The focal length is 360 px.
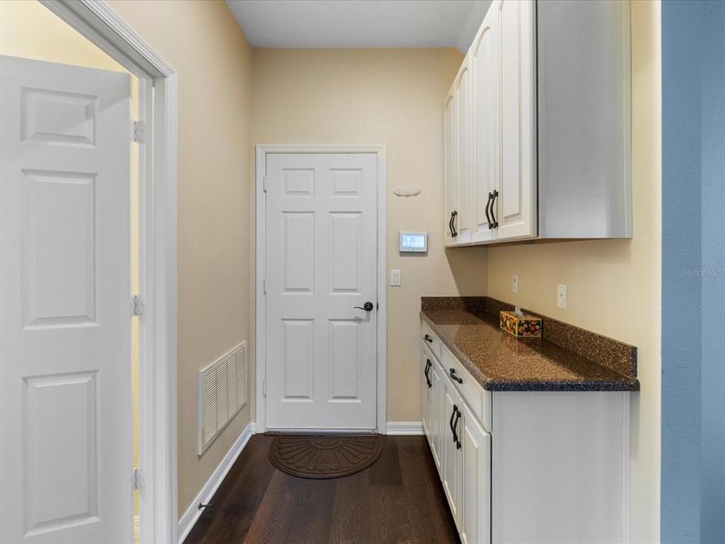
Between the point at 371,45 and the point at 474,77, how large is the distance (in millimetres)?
1182

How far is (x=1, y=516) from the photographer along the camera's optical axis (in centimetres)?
129

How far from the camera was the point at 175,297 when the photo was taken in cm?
168

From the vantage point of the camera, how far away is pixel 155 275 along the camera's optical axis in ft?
5.24

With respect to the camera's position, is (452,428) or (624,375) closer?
(624,375)

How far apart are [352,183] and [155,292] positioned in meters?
1.64

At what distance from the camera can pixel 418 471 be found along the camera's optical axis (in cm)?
227

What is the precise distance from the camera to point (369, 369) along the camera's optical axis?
2.78m

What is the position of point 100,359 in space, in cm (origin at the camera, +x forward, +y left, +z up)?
(149, 109, -36)

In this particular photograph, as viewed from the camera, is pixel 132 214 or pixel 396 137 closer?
pixel 132 214

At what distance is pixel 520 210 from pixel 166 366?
164 centimetres

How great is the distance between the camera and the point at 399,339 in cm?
279

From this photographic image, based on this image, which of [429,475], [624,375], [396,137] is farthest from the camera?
[396,137]

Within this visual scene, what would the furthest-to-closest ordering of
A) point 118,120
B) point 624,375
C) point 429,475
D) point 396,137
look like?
1. point 396,137
2. point 429,475
3. point 118,120
4. point 624,375

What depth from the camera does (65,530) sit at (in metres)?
1.43

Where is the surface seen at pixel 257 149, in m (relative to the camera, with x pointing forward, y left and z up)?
(2.78, 0.81, 0.95)

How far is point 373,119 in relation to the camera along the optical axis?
2.77 m

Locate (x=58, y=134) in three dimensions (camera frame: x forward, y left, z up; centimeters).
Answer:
(141, 119, 54)

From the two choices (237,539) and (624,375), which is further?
(237,539)

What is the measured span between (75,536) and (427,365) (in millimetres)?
1910

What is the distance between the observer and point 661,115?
1.12 m

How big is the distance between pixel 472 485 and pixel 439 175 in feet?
6.90

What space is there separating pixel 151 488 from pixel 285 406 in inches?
49.0
